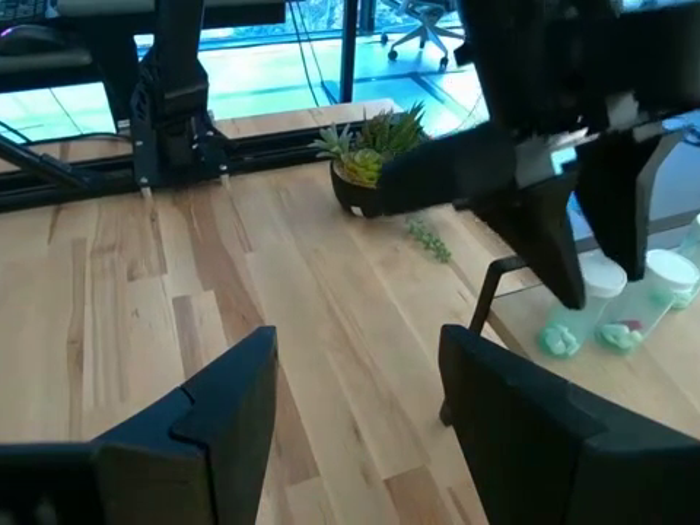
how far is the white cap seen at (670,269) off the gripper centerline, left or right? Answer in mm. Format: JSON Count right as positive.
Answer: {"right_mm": 171}
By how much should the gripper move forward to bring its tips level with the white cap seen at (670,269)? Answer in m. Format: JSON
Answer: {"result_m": 0.133}
